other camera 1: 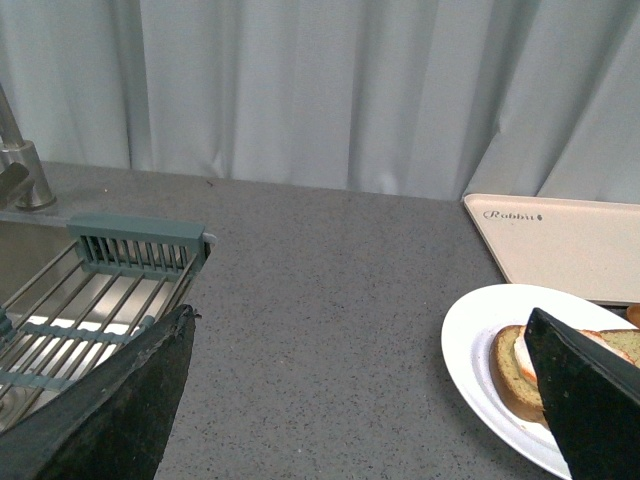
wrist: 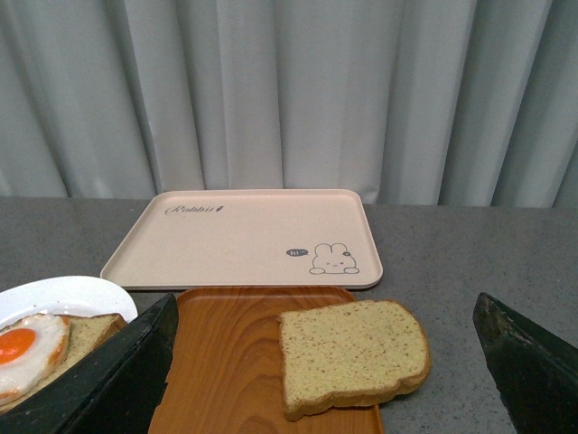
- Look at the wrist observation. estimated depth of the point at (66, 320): 360 millimeters
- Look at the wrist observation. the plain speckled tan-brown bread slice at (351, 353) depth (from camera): 345 millimeters
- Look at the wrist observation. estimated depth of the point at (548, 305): 434 millimeters
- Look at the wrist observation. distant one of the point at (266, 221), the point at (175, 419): The point at (266, 221)
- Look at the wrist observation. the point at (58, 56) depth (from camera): 553 millimeters
